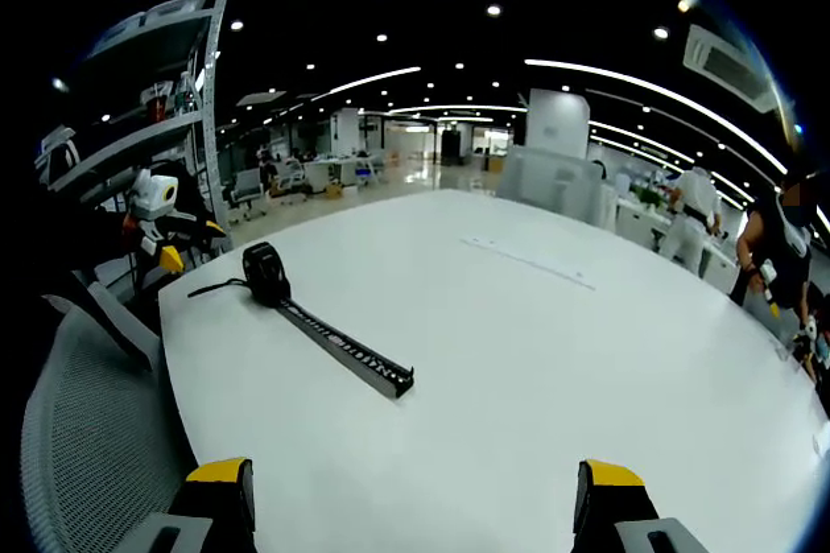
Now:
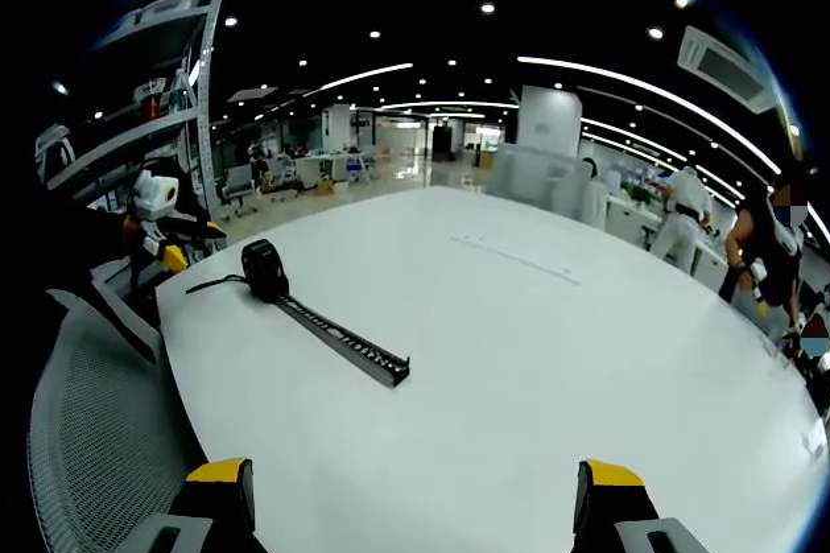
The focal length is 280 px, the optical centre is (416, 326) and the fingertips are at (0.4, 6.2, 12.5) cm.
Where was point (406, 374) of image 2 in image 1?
[409, 385]
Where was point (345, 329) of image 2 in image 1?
[346, 336]
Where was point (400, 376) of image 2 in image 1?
[403, 387]
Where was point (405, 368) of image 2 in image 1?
[409, 379]
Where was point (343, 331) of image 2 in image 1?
[345, 339]
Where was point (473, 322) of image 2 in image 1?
[480, 329]
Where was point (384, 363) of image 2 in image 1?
[387, 373]
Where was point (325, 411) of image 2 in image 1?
[323, 421]
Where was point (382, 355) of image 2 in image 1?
[384, 365]
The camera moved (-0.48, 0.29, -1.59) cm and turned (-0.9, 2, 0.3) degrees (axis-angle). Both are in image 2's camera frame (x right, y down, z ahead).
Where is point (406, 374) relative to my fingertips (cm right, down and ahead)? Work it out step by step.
In image 1: (409, 385)
Lens distortion: small
With the camera's turn undone = (409, 385) rotated by (0.9, -2, -0.3) degrees = (400, 381)
Shift in y = 381 − 374 = 7 px, too small to triangulate
Depth ≈ 27.5 cm
Right of the camera = (x − centre x) × depth ÷ focal length = (406 − 416) × 27.5 ÷ 280 = -1.0 cm
Down from the camera = (y − centre y) × depth ÷ focal length = (374 − 326) × 27.5 ÷ 280 = 4.7 cm
Offset = (right, down, depth) − fingertips = (-1.0, 4.7, 27.5) − (0.4, 6.2, 12.5) = (-1.4, -1.5, 15.0) cm
If I closed now, would that point be between the fingertips? no
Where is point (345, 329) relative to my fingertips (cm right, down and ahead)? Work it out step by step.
In image 1: (346, 336)
Lens distortion: small
With the camera's turn undone = (346, 336) rotated by (0.9, -2, -0.3) degrees = (336, 332)
Shift in x = 336 − 345 = -9 px, too small to triangulate
Depth ≈ 32.2 cm
Right of the camera ≈ -8.4 cm
Down from the camera ≈ 0.3 cm
Offset = (right, down, depth) − fingertips = (-8.4, 0.3, 32.2) − (0.4, 6.2, 12.5) = (-8.8, -5.9, 19.7) cm
If I closed now, would that point be between the fingertips? no
